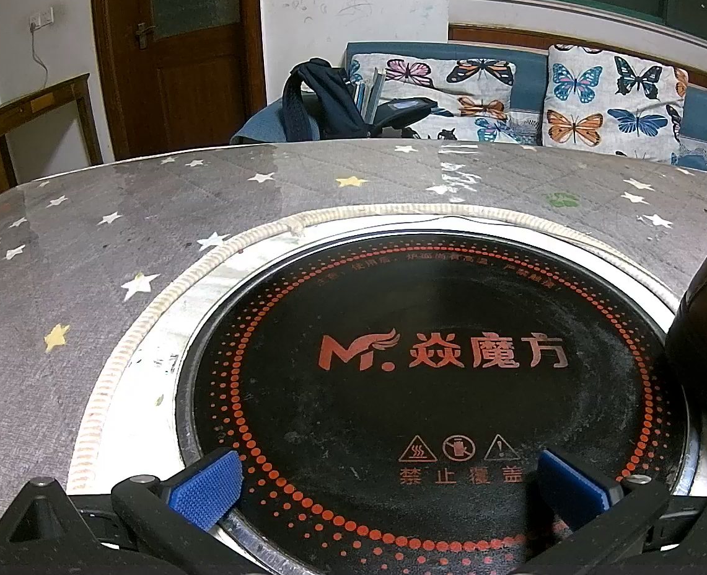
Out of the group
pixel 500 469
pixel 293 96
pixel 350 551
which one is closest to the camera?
pixel 350 551

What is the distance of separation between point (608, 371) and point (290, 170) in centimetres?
31.5

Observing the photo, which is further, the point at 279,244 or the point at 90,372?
the point at 279,244

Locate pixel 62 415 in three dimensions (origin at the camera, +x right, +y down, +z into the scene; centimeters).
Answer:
(-13.4, 5.3, 17.3)

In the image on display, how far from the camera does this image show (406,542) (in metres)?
0.127

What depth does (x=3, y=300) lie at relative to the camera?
26.1cm

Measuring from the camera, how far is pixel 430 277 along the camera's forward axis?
253mm

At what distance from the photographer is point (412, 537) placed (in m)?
0.128

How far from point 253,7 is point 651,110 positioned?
1697 millimetres

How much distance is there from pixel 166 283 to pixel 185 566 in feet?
0.714

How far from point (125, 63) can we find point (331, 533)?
2.495m

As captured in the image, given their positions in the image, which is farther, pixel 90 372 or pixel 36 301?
pixel 36 301

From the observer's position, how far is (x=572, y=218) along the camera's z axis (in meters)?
0.310

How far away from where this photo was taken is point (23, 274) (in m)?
0.289

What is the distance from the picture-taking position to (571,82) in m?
1.517

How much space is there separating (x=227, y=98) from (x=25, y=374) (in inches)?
88.95

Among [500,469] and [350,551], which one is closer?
[350,551]

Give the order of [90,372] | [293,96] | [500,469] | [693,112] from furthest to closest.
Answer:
[693,112], [293,96], [90,372], [500,469]

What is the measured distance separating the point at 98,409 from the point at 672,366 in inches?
10.41

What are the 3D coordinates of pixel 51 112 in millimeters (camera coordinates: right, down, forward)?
(-1648, -997, 1979)

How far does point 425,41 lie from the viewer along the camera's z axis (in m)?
1.762

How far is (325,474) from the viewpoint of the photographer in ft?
0.496

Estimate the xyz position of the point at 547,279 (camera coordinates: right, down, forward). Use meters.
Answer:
(0.111, -0.006, 0.248)
